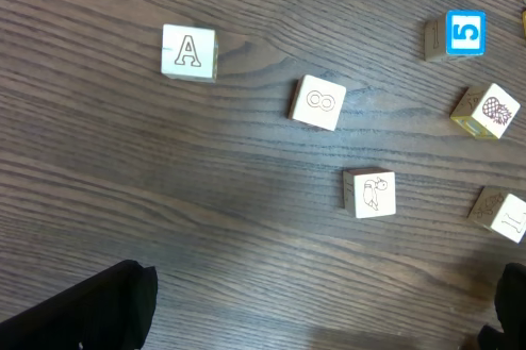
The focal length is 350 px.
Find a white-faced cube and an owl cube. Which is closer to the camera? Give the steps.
White-faced cube: at (188, 43), depth ≈ 20.9 cm
Owl cube: at (503, 213), depth ≈ 26.0 cm
Depths: 20.9 < 26.0
Answer: white-faced cube
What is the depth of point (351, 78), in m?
0.26
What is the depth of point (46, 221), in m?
0.23
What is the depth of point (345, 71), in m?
0.26
